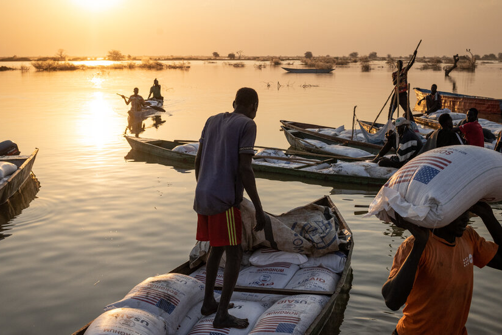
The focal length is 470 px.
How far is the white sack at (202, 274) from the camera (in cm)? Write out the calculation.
Edges: (189, 275), (223, 277)
Real size ≈ 31.6 cm
Apparent size = √((223 − 189)² + (277 − 275)²) = 34 px
Depth = focal length × real size ÷ apparent size = 470 × 31.6 ÷ 34 = 436.8 cm
